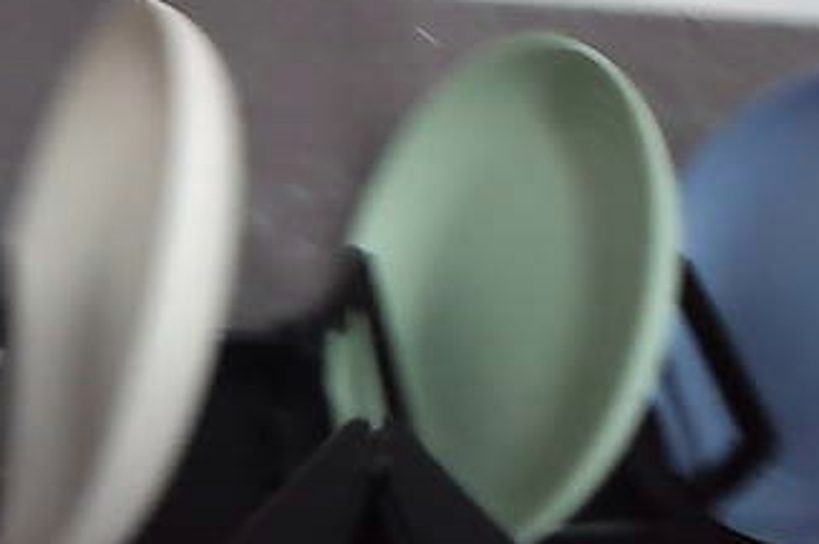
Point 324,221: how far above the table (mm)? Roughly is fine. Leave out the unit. 0
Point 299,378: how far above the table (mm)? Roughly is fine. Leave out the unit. 24
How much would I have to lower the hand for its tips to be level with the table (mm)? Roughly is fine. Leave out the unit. 297
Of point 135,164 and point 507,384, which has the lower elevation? point 507,384
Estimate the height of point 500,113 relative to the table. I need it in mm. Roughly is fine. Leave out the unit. 141
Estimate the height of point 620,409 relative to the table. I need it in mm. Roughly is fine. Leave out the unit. 150
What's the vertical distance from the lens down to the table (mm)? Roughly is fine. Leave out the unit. 405
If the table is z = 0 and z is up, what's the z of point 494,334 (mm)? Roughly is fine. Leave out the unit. 88
